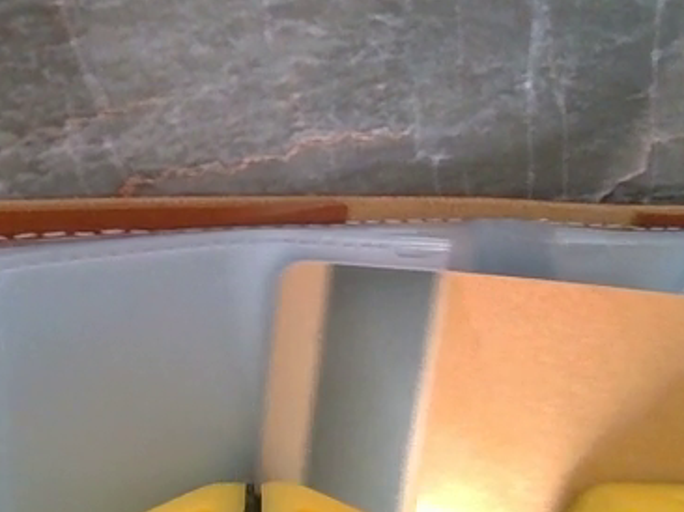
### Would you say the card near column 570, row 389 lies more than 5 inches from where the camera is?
No.

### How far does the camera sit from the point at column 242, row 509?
8.1 centimeters.

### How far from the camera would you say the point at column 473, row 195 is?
Approximately 10.1 centimeters.

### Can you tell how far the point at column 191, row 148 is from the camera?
8.0 centimeters from the camera.

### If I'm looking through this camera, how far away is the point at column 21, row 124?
The camera is 7.1 centimeters from the point at column 21, row 124.

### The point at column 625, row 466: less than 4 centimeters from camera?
No.

